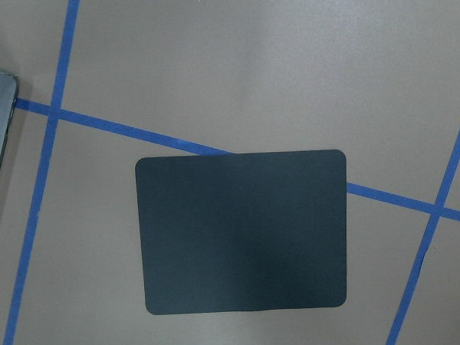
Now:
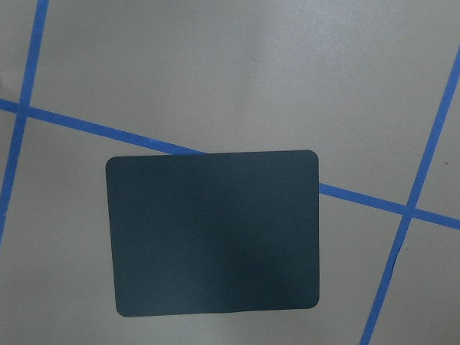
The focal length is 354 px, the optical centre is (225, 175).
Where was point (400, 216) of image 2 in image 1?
[428, 215]
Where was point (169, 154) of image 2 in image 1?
[197, 155]
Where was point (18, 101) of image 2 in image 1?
[49, 104]
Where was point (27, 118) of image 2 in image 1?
[59, 120]
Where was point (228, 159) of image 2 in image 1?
[256, 159]
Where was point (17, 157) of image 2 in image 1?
[48, 159]
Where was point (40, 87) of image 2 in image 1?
[71, 90]
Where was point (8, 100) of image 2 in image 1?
[40, 102]
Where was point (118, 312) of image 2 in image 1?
[147, 310]
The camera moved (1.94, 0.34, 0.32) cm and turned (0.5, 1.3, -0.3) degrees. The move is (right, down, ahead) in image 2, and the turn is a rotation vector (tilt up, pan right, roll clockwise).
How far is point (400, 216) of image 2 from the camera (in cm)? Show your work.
Same point in image 1: (428, 215)
Lens distortion: small
Corrected for the turn = (428, 215) rotated by (-0.5, -1.3, 0.3) degrees = (417, 219)
Parallax in x = 417 - 400 = 17 px
Pixels from centre = 417 - 225 = 192 px
Depth = (focal length * move right - pixels from centre * move ahead) / parallax = (354 * 1.94 - 192 * 0.32) / 17 = (686.76 - 61.44) / 17 = 625.32 / 17 = 36.8 cm
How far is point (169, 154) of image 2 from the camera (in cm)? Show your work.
Same point in image 1: (197, 155)
Lens distortion: small
Corrected for the turn = (197, 155) rotated by (-0.5, -1.3, 0.3) degrees = (189, 158)
Parallax in x = 189 - 169 = 20 px
Pixels from centre = 189 - 225 = -36 px
Depth = (focal length * move right - pixels from centre * move ahead) / parallax = (354 * 1.94 - (-36) * 0.32) / 20 = (686.76 - (-11.52)) / 20 = 698.28 / 20 = 34.9 cm
